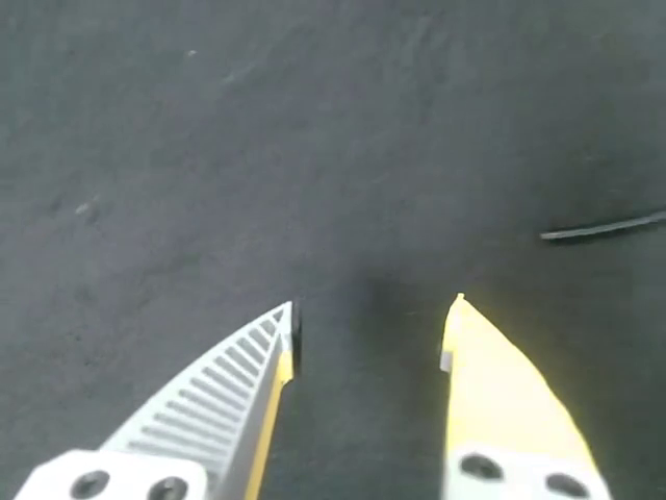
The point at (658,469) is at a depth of 179 mm.
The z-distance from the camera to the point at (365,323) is 167 mm.
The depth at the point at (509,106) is 161 mm.
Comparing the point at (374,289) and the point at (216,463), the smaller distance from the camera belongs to the point at (216,463).
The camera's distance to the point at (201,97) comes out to 157 mm.
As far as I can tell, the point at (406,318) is 168 mm from the camera.
